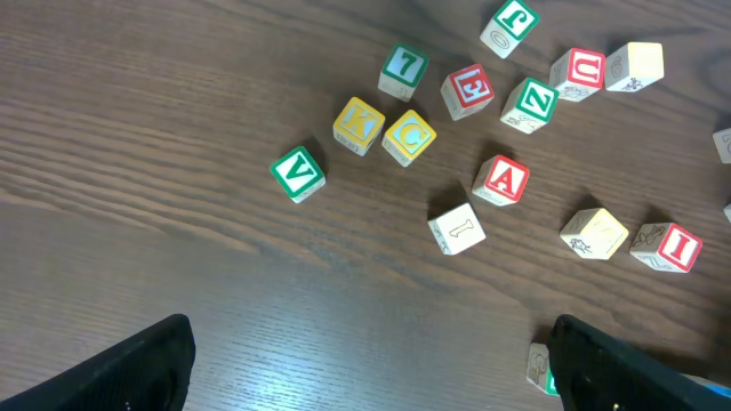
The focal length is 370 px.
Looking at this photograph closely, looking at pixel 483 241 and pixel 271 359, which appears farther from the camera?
pixel 483 241

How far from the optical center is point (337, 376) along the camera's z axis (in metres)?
0.290

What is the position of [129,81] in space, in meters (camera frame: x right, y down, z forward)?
(-0.198, -0.103, 0.304)

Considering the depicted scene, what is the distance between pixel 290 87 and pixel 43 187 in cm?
21.0

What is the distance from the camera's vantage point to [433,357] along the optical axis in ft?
0.972

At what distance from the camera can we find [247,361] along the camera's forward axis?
0.286 meters

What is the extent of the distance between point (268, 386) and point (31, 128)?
0.280 meters

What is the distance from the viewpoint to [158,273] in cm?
28.9

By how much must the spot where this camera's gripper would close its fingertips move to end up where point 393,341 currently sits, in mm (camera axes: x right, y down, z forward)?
(21, 74, 200)

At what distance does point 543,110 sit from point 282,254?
0.236 meters

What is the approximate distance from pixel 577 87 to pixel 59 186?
16.71 inches

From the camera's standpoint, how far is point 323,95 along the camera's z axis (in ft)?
1.027

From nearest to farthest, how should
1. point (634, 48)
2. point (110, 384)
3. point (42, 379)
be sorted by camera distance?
1. point (110, 384)
2. point (42, 379)
3. point (634, 48)

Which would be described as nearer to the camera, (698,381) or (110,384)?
(110,384)

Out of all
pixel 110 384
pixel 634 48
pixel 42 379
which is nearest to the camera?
pixel 110 384

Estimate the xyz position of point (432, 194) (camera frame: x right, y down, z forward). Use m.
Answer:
(0.053, -0.010, 0.310)

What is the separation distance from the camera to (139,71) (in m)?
0.305

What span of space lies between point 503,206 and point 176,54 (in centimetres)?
30.3

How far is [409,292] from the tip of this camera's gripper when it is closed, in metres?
0.211

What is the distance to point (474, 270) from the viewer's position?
12.04 inches

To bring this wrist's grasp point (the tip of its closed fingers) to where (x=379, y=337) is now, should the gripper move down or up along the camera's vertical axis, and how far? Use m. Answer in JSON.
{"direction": "down", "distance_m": 0.071}

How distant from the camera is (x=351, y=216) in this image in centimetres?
30.4

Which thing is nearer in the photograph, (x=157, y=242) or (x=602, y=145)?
(x=157, y=242)

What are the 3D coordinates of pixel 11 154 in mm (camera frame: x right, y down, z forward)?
(-283, -41, 291)

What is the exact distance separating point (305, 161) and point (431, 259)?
12.8cm

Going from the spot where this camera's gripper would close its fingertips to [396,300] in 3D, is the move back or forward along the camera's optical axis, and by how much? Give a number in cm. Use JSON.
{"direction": "forward", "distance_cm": 20.4}

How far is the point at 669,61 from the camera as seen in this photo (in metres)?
0.338
